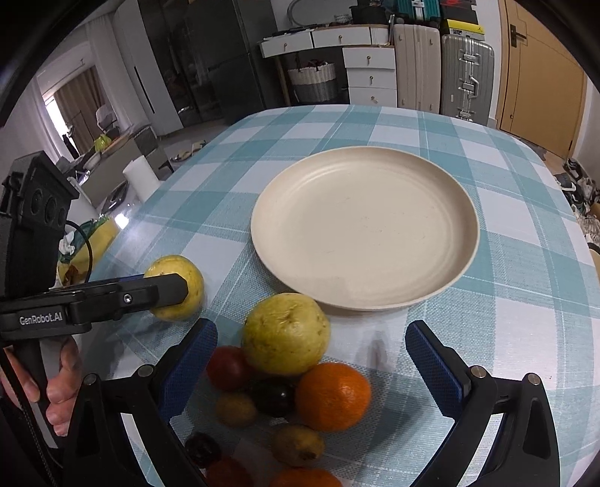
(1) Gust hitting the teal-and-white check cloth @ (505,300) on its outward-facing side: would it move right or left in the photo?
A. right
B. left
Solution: B
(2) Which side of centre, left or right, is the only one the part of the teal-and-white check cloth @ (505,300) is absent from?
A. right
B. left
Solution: B
